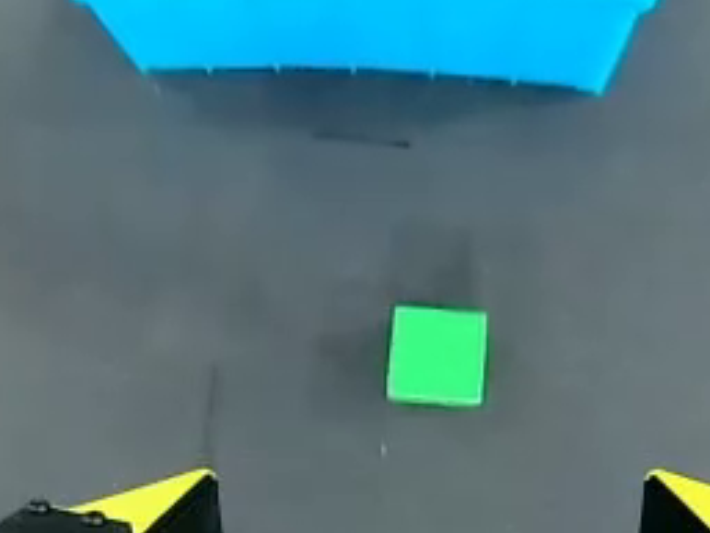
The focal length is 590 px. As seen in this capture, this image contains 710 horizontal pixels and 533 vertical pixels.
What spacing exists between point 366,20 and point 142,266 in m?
0.13

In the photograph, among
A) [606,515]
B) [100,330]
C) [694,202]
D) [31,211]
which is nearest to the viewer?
[606,515]

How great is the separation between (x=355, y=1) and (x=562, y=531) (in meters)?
0.20

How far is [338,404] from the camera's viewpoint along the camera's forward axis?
0.20m

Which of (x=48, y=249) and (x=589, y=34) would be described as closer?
(x=589, y=34)

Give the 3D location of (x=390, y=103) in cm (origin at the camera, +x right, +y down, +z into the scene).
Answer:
(1.3, -6.7, 23.4)

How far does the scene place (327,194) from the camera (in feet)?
0.74

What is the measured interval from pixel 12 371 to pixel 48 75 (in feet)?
0.49

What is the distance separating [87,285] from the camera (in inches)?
9.15

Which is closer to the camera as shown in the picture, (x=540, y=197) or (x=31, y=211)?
(x=540, y=197)

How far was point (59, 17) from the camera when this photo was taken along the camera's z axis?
28.4 cm

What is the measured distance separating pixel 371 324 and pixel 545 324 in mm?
63

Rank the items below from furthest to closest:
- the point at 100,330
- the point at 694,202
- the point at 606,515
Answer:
1. the point at 100,330
2. the point at 694,202
3. the point at 606,515

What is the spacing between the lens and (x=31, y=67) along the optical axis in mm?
274

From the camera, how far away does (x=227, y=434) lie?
207 millimetres

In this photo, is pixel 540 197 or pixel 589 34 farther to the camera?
pixel 540 197

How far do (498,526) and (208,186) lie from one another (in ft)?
0.56

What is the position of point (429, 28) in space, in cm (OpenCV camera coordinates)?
(2.5, -8.9, 20.5)

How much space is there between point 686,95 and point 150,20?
9.03 inches

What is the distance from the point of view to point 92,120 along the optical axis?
0.26m

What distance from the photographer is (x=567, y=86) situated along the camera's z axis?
22.5 centimetres

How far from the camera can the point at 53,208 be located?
0.806ft

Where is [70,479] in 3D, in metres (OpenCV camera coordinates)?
(-0.121, 0.085, 0.211)
